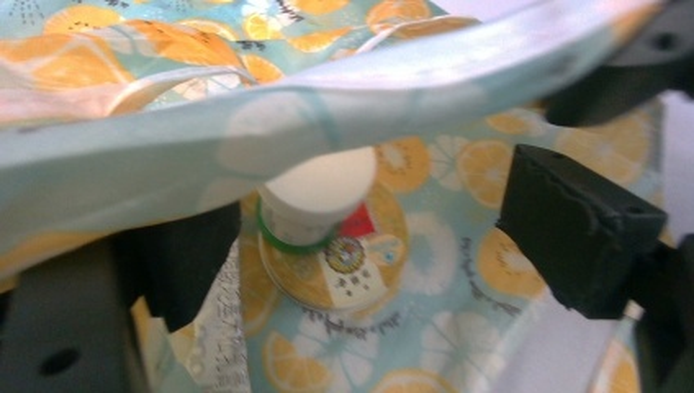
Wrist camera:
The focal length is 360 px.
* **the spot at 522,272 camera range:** 19.6 cm.
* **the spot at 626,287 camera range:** 7.3 cm.
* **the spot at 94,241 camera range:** 6.3 cm.
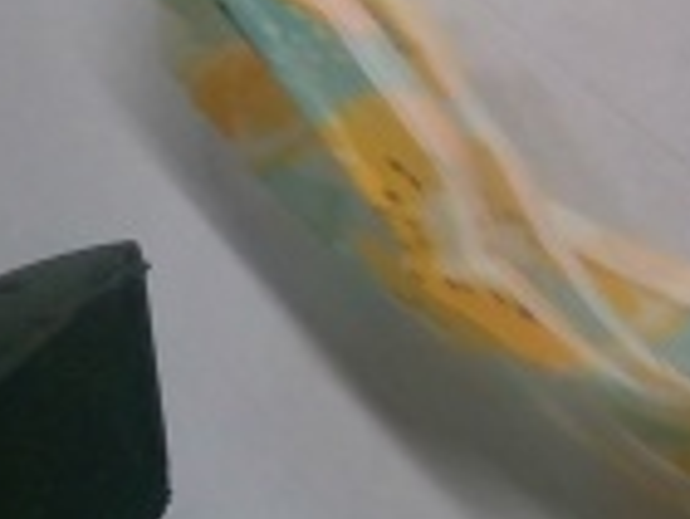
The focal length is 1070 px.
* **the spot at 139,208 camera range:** 20.2 cm.
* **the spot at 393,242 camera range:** 13.4 cm.
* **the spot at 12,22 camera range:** 23.6 cm.
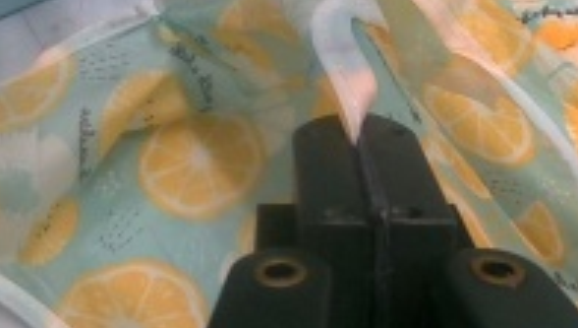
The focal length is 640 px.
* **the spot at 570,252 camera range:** 19.0 cm.
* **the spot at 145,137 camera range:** 24.7 cm.
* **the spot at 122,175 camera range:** 23.9 cm.
